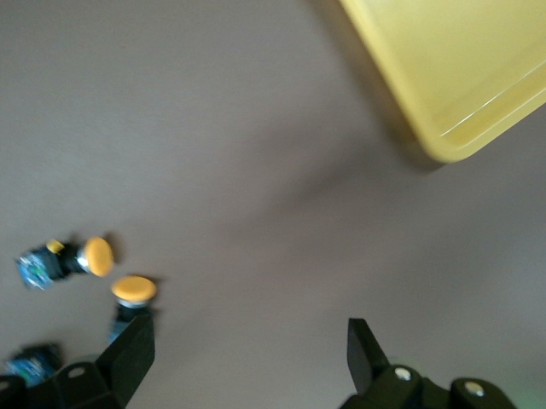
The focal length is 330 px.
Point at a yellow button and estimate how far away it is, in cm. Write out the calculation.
Pixel: (133, 289)
Edge pixels: (112, 288), (155, 288)
Span in pixels = 155 − 112 = 43 px
Actual span ≈ 4.2 cm
Distance = focal length × actual span ÷ span in pixels = 330 × 4.2 ÷ 43 = 32.2 cm
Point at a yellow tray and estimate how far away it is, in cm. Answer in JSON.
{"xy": [461, 64], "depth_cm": 34.0}
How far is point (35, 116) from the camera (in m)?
0.308
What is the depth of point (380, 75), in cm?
33.3
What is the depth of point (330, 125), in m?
0.340
